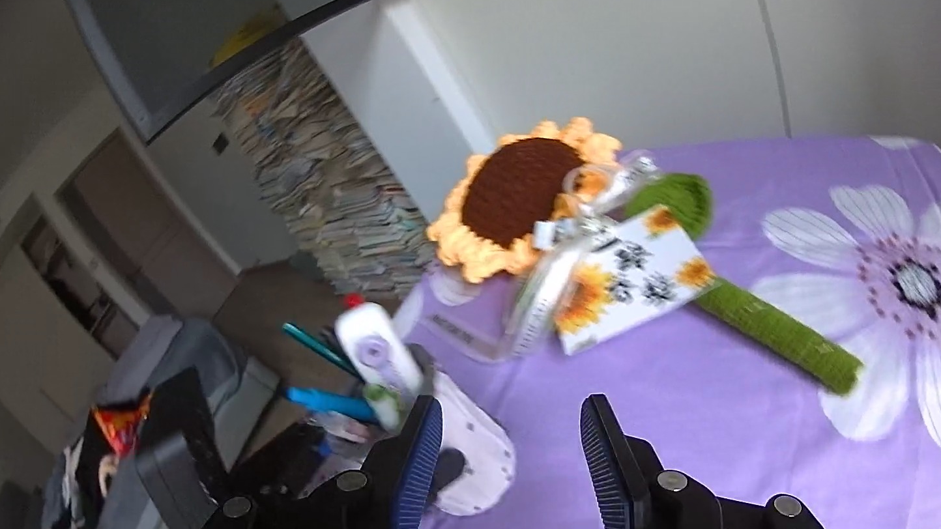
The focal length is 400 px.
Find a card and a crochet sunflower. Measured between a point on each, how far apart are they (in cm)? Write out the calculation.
Card: at (633, 279), depth ≈ 26.0 cm
Crochet sunflower: at (522, 195), depth ≈ 33.8 cm
Gap across the image ≈ 10.5 cm
Depth gap = 33.8 - 26.0 = 7.8 cm
Straight-line distance = √(gap across the image² + depth gap²) = √(10.5² + 7.8²) = 13.1 cm
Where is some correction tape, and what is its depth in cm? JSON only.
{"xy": [379, 351], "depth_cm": 16.6}
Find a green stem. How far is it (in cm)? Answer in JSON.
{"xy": [777, 325], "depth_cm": 19.4}
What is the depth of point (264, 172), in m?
1.211
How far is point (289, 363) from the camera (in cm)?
156.3
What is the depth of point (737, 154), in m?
0.343
